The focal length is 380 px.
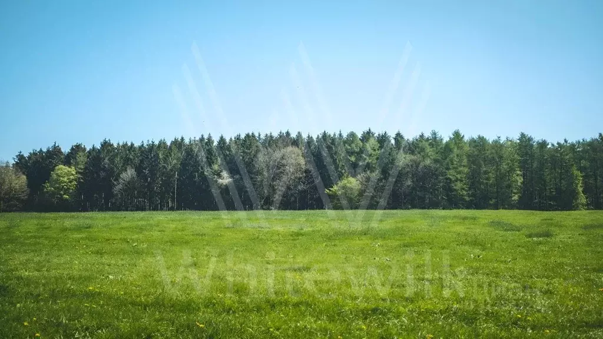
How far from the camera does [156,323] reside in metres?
10.0

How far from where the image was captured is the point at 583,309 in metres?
11.3

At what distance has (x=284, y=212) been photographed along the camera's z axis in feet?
222

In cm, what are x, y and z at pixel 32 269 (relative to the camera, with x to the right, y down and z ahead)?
(-1204, 450, 1719)

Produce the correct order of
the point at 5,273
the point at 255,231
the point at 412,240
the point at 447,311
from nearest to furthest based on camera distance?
the point at 447,311
the point at 5,273
the point at 412,240
the point at 255,231

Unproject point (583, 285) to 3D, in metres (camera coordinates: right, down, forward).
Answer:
(10.54, 4.33, 14.36)

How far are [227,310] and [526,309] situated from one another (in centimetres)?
884

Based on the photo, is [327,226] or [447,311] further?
[327,226]

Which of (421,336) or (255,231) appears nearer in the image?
(421,336)

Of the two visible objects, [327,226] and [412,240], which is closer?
[412,240]

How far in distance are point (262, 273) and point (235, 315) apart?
19.1 ft

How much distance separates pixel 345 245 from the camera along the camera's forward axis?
26.1 metres

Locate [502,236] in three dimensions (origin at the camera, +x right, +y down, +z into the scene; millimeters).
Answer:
(14998, 4999, 28703)

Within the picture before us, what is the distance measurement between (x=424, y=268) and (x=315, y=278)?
5.50m

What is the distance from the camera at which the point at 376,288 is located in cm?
1361

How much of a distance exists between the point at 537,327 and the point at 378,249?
13868mm

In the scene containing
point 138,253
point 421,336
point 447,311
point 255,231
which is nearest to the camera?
point 421,336

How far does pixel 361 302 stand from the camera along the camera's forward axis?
11.8 metres

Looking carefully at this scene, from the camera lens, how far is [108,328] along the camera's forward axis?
31.8 ft

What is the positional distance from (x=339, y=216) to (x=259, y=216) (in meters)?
10.8

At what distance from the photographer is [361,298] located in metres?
12.3

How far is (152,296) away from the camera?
12.4m

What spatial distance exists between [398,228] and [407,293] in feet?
70.9
